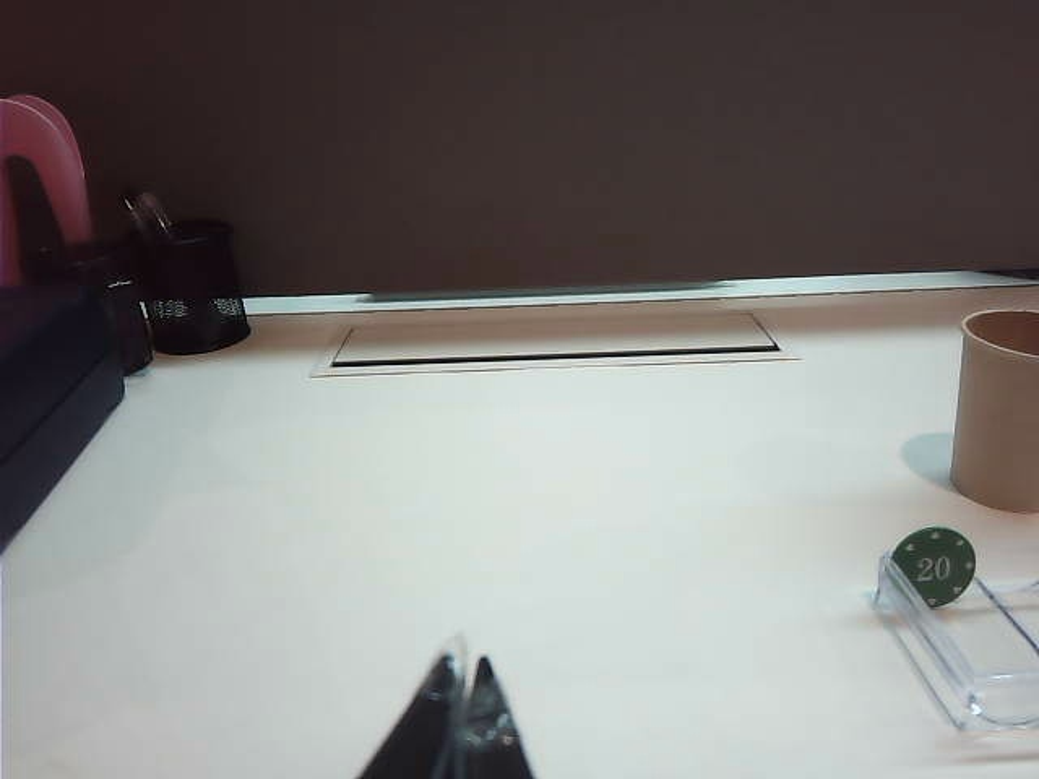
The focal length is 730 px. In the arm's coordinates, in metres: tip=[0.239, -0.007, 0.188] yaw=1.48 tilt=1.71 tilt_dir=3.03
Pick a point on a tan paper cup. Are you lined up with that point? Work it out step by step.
Tan paper cup: pixel (997, 413)
Going straight down, the gripper lands: below the image
Error right in the image ≈ 0.238 m
Error up in the image ≈ 0.276 m
Image right, in the arm's axes = (cos(yaw), sin(yaw)) = (cos(1.48), sin(1.48)) = (0.091, 0.996)
Image up, in the arm's axes = (-sin(yaw), cos(yaw)) = (-0.996, 0.091)
Move = error right × image right + error up × image up = 0.238 × (0.091, 0.996) + 0.276 × (-0.996, 0.091) = (-0.253, 0.262) m
Target = tip + move = (0.239, -0.007) + (-0.253, 0.262) = (-0.014, 0.255) m
Length of the move = √((-0.253)² + 0.262²) = 0.364 m
Lined up (within 0.02 m)? 0.364 ≥ 0.02, so no
